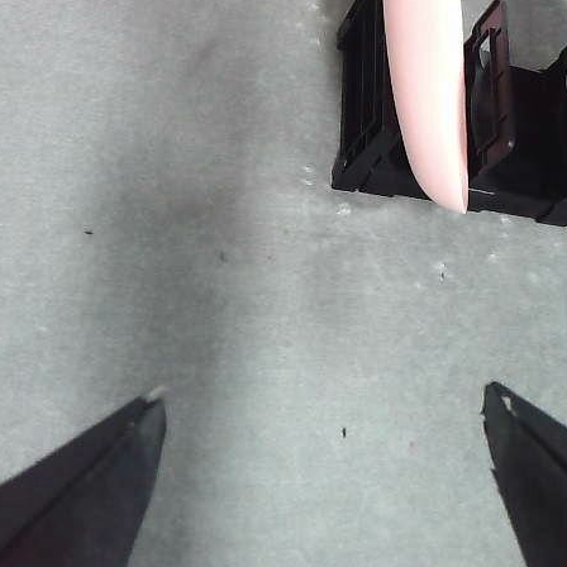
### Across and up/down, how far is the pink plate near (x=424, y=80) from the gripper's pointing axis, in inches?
Shift 1.7 in right and 2.3 in up.

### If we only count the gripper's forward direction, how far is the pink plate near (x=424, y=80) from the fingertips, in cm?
Approximately 16.3 cm.

